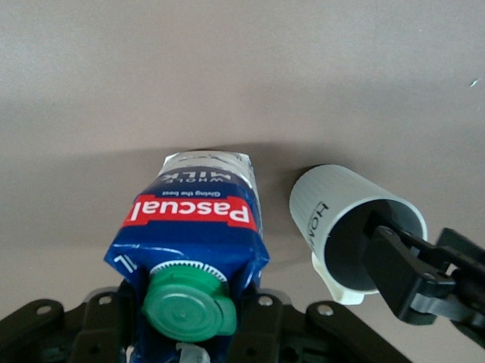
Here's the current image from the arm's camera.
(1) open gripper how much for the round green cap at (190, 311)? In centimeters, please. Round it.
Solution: About 3 cm, judging by the image.
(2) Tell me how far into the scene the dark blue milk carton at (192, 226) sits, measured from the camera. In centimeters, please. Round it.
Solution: Somewhere near 13 cm.
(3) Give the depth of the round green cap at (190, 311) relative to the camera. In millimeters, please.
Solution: The round green cap at (190, 311) sits about 120 mm away.
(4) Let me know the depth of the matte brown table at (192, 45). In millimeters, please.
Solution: The depth is 295 mm.
